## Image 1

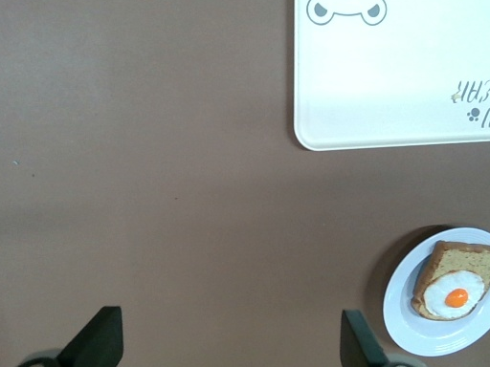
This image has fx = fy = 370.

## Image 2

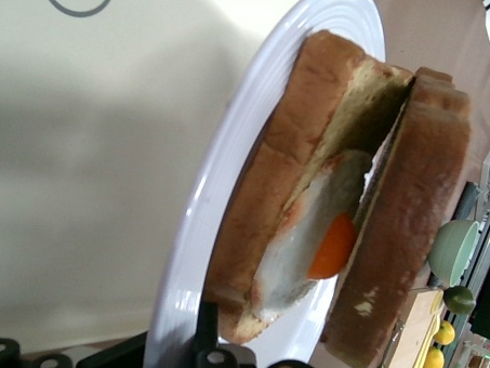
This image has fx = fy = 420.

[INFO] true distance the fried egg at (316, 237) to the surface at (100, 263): 12.0cm.
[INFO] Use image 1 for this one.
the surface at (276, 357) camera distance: 56.8cm.
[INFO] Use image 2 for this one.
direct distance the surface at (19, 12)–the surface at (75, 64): 3.0cm.
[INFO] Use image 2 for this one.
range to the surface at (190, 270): 12.6cm.
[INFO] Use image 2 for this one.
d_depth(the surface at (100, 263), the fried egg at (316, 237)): 4.5cm.
